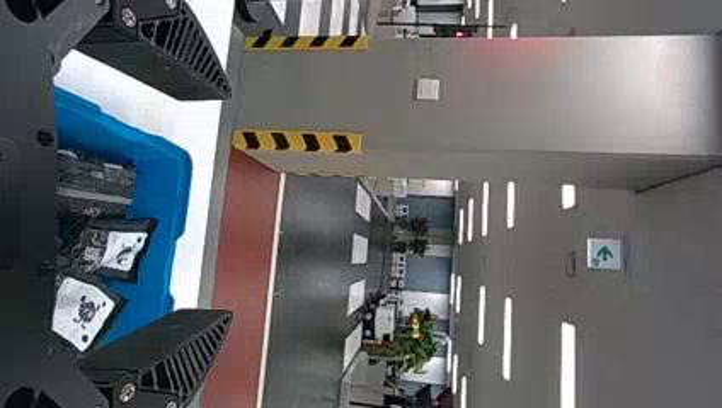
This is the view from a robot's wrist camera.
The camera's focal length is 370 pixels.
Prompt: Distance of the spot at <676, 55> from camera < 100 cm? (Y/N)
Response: N

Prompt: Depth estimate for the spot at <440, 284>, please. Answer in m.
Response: 13.647 m

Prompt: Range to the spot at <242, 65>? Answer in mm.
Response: 2295 mm

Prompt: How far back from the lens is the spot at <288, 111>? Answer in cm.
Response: 220.3 cm

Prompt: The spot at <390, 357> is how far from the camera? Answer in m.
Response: 8.072 m

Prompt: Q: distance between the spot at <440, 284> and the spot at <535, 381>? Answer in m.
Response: 9.124 m

